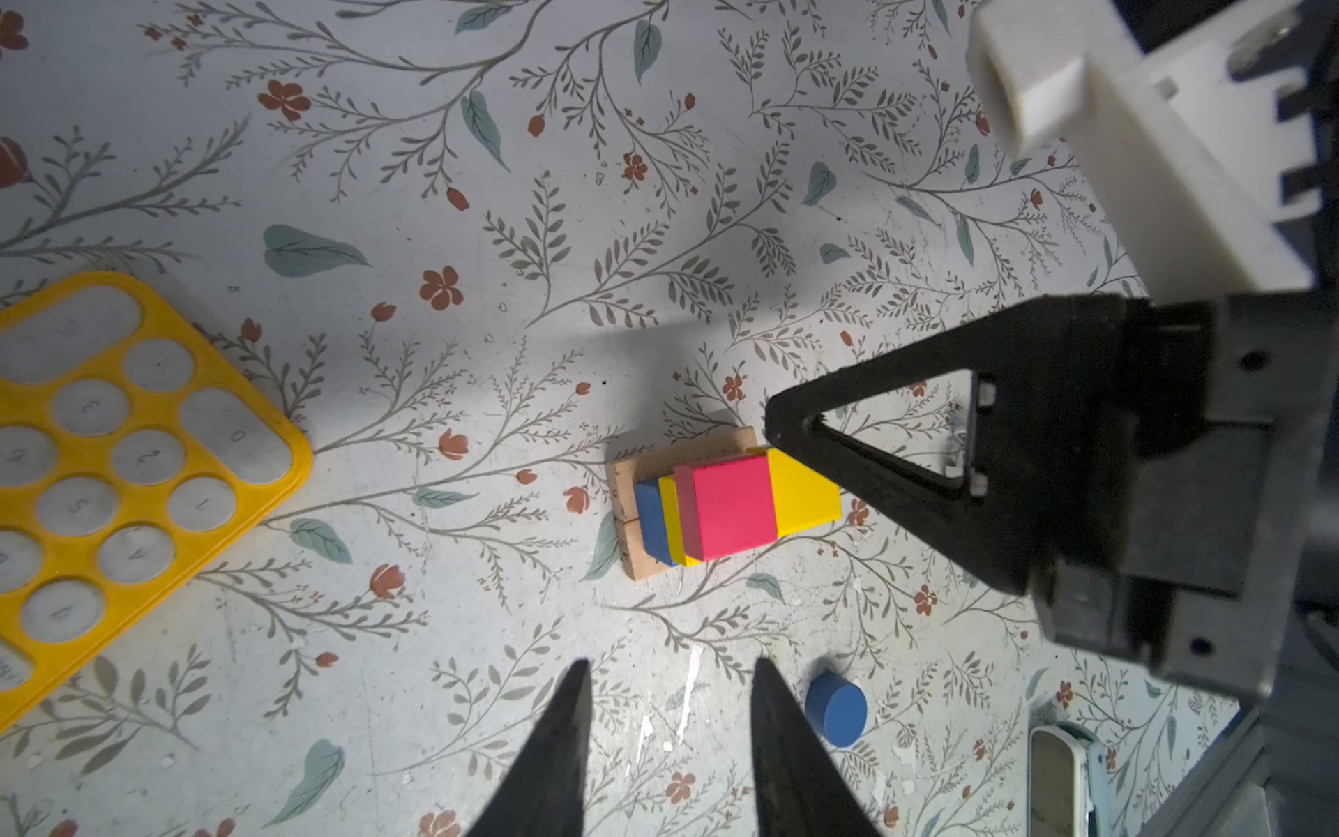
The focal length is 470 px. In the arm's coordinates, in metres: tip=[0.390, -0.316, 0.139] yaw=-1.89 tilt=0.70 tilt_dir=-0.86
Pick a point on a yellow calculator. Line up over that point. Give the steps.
Yellow calculator: at (150, 457)
Where the gripper would land: (554, 576)
Offset right in the image: about -0.128 m
Offset up in the image: about 0.046 m
Image right, in the arm's axes = (cos(yaw), sin(yaw)) = (cos(-1.89), sin(-1.89)) = (-0.314, -0.949)
Image up, in the arm's axes = (-sin(yaw), cos(yaw)) = (0.949, -0.314)
Move = offset right * image right + offset up * image up = -0.128 * (-0.314, -0.949) + 0.046 * (0.949, -0.314) = (0.084, 0.107) m
New position = tip + move = (0.390, -0.316) + (0.084, 0.107) = (0.474, -0.209) m
Distance to move = sqrt(0.084^2 + 0.107^2) = 0.136 m
Lined up already (within 0.02 m)? 0.136 >= 0.02, so no
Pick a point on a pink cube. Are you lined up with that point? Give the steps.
Pink cube: at (727, 513)
Where the gripper would land: (554, 576)
Offset right in the image: about 0.043 m
Offset up in the image: about 0.029 m
Image right, in the arm's axes = (cos(yaw), sin(yaw)) = (cos(-1.89), sin(-1.89)) = (-0.314, -0.949)
Image up, in the arm's axes = (-sin(yaw), cos(yaw)) = (0.949, -0.314)
Move = offset right * image right + offset up * image up = 0.043 * (-0.314, -0.949) + 0.029 * (0.949, -0.314) = (0.014, -0.050) m
New position = tip + move = (0.390, -0.316) + (0.014, -0.050) = (0.404, -0.366) m
Distance to move = sqrt(0.014^2 + (-0.050)^2) = 0.052 m
Lined up (within 0.02 m)? 0.052 >= 0.02, so no
